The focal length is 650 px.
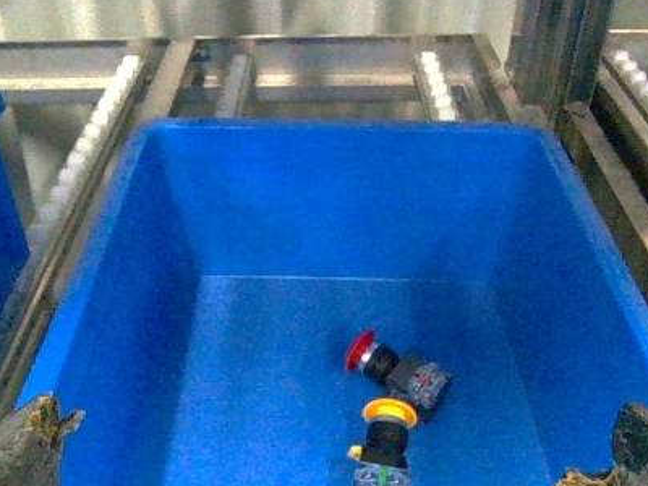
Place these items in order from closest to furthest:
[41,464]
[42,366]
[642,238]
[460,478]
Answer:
[41,464], [42,366], [460,478], [642,238]

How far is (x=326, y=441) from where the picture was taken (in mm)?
480

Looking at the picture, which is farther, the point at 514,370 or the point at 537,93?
the point at 537,93

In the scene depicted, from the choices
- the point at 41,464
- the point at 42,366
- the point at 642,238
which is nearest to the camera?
the point at 41,464

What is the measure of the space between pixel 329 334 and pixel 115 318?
20.9 cm

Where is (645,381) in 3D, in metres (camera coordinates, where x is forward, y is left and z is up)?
(0.355, -0.173, -0.075)

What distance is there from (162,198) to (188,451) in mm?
214

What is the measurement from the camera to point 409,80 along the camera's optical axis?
3.366 ft

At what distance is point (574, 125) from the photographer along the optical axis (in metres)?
0.913

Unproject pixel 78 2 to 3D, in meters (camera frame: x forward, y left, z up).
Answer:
(1.021, 0.392, 0.384)

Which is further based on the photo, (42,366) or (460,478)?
(460,478)

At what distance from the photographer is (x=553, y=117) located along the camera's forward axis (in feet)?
3.126

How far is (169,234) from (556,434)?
352 mm

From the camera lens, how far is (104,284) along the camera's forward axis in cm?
39.9

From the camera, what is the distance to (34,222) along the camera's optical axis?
0.695 m

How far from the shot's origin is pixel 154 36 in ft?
3.434

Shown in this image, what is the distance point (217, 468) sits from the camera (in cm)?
45.9

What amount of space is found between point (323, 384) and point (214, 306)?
0.136 m

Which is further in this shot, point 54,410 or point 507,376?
point 507,376

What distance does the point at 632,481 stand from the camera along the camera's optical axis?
3.80 inches

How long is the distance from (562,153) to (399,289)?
0.619 ft

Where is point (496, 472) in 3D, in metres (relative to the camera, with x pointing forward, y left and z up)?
(0.463, -0.124, -0.165)

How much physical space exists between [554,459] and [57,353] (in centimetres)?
34.4
